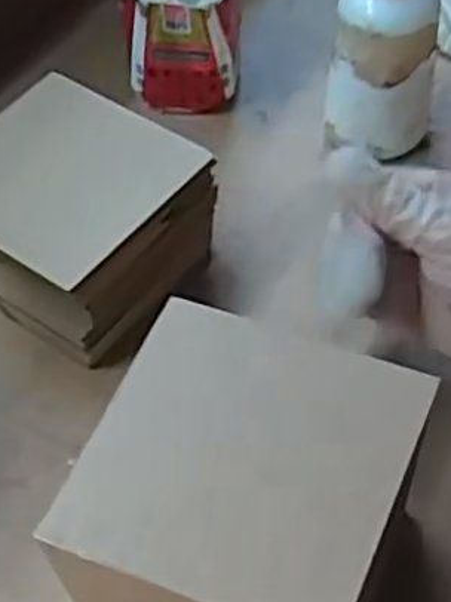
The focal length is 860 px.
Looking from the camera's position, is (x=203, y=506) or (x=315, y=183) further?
(x=315, y=183)

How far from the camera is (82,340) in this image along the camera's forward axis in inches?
17.45

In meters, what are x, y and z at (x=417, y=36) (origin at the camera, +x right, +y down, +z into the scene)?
(0.103, -0.137, 0.494)

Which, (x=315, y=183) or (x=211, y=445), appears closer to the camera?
(x=211, y=445)

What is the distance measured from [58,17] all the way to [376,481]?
18.04 inches

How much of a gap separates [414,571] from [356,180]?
0.177 metres

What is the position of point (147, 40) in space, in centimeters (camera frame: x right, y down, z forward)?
(-4.5, -14.7, 54.2)

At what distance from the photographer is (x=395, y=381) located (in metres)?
0.311

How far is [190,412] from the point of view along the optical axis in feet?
1.034

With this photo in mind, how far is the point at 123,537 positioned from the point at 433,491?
0.603 feet

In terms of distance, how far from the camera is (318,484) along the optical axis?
0.961ft

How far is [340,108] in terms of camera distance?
21.26 inches

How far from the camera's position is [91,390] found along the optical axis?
17.60 inches

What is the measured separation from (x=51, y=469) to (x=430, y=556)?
19.0cm

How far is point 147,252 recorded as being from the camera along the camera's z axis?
0.443 m

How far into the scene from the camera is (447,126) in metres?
0.566

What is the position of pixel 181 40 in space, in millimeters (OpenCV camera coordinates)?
(-25, -147, 542)

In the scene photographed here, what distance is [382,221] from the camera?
37.7 centimetres

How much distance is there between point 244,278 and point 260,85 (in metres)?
0.149

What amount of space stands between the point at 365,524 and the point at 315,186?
0.310 m
